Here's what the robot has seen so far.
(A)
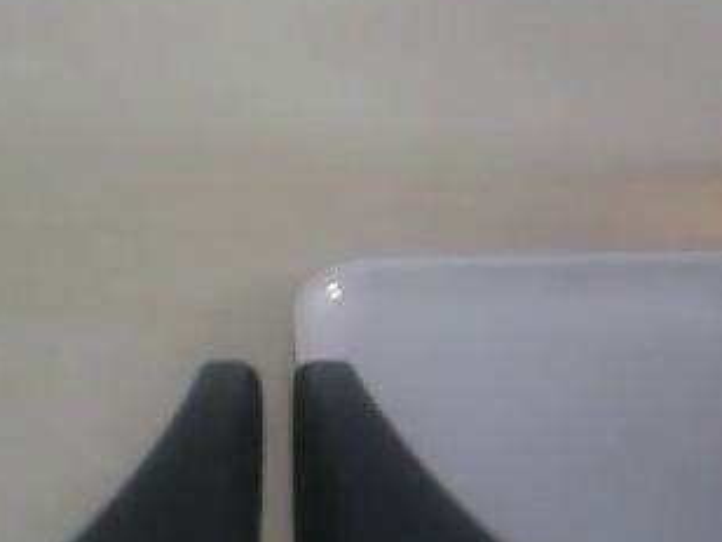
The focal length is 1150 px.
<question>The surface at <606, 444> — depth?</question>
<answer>Around 373 millimeters.</answer>
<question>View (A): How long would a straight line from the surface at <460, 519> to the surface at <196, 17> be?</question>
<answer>Roughly 551 millimeters.</answer>
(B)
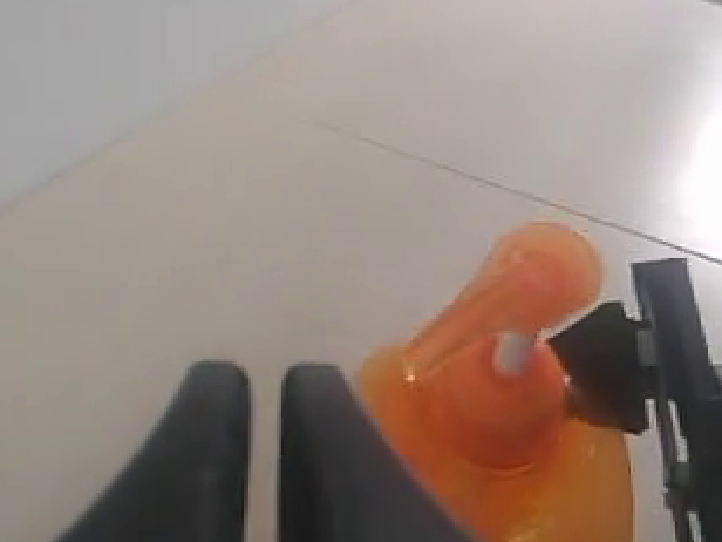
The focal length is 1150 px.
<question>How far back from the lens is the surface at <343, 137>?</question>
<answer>It's roughly 947 millimeters from the lens.</answer>
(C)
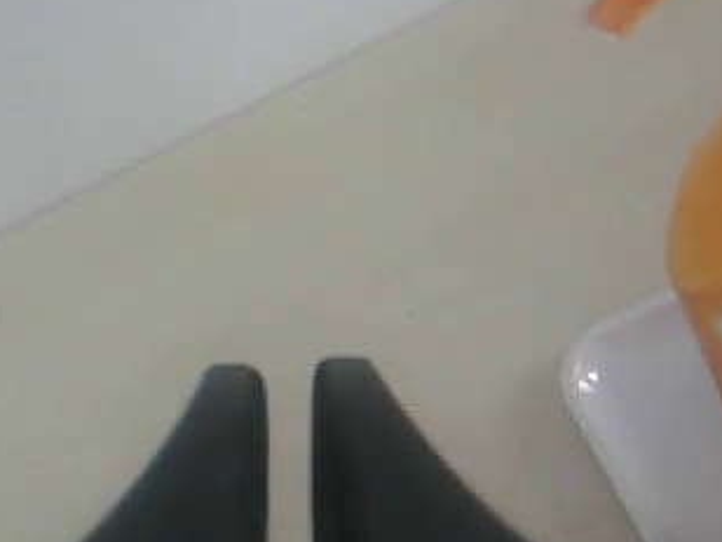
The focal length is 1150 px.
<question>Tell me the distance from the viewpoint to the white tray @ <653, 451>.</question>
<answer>About 492 millimeters from the camera.</answer>
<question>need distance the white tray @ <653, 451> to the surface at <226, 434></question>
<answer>I'd say 419 millimeters.</answer>
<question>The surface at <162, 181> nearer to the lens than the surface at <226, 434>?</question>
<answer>no</answer>
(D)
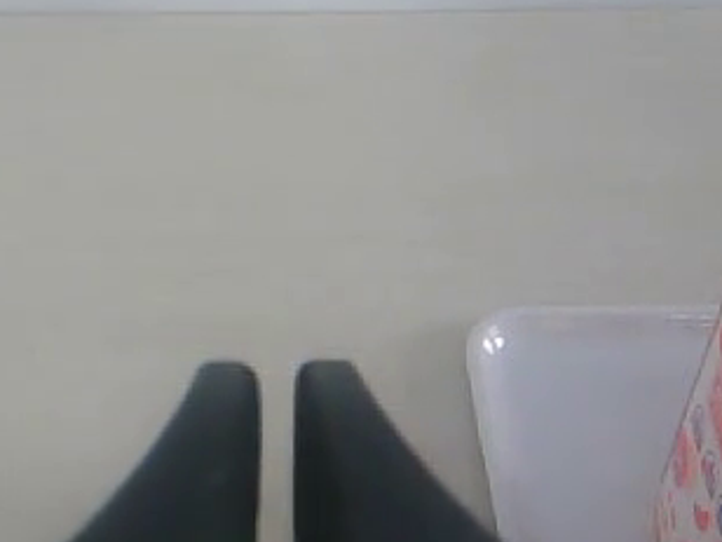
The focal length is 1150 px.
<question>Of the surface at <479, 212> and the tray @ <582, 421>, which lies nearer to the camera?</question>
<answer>Should be the tray @ <582, 421>.</answer>
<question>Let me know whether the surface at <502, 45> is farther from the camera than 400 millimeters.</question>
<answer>yes</answer>
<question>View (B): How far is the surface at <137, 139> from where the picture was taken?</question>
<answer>Around 900 millimeters.</answer>
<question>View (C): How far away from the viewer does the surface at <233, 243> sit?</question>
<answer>673 millimeters from the camera.</answer>
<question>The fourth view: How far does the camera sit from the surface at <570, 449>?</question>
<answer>Approximately 499 millimeters.</answer>
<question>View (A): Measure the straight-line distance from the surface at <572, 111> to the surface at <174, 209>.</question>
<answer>About 199 millimeters.</answer>
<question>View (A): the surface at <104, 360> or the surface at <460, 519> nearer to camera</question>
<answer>The surface at <460, 519>.</answer>
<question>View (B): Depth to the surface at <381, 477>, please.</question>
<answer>It's about 98 millimeters away.</answer>
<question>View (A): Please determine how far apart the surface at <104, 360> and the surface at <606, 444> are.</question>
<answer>Around 166 millimeters, point to point.</answer>
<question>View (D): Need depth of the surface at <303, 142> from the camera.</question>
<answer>It's about 654 millimeters away.</answer>
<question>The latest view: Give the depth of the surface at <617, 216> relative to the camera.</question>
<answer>Maybe 610 millimeters.</answer>
